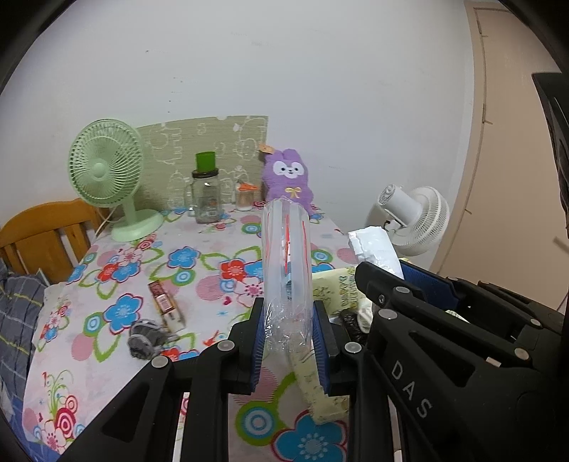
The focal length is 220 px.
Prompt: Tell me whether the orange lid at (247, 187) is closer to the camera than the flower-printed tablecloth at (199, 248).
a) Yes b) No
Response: b) No

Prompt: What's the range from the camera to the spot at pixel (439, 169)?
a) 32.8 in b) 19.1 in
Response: a) 32.8 in

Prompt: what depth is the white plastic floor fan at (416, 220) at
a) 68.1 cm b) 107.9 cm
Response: a) 68.1 cm

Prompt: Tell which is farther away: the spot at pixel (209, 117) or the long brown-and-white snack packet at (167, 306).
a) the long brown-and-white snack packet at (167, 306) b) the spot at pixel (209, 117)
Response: b) the spot at pixel (209, 117)

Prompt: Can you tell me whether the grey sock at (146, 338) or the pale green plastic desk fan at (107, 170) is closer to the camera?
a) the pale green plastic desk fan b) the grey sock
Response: b) the grey sock

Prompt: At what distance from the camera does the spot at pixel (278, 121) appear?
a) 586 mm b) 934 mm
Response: a) 586 mm

